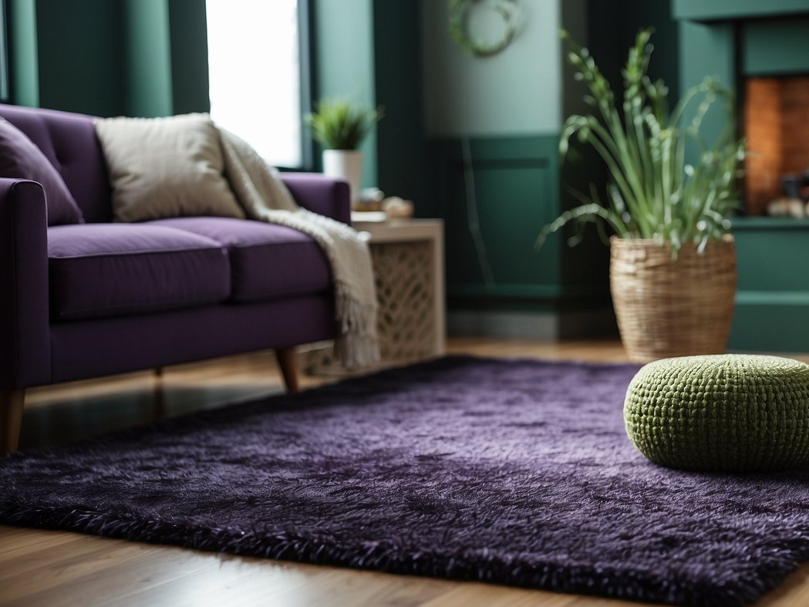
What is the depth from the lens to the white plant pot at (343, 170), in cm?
427.3
